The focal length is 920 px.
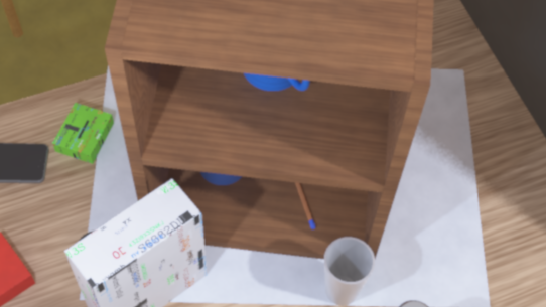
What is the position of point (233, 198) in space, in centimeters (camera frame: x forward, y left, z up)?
(143.0, 6.2, -7.0)

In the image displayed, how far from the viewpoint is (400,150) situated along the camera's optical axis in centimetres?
109.8

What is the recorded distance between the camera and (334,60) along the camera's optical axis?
98.6 centimetres

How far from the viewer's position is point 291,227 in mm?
1408

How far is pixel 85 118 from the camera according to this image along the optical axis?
1481 mm

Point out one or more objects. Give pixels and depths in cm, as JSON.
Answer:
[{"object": "phone", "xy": [0, 162], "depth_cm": 146.0}, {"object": "box", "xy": [140, 259], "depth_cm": 117.7}]

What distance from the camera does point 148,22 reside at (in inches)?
39.54

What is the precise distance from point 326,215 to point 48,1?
4.996ft

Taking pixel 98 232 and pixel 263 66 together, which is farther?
pixel 98 232

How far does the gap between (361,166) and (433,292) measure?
29.6 centimetres

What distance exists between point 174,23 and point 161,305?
50.4 cm

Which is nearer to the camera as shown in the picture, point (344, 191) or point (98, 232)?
point (98, 232)

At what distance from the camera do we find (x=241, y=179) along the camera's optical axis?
1.45 metres

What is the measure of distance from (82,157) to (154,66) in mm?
318

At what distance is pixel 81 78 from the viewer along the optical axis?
252.1 centimetres

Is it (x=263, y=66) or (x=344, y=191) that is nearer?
(x=263, y=66)

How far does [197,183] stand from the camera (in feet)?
4.73

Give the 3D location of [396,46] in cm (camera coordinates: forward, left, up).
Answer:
(99.8, -13.3, 11.5)
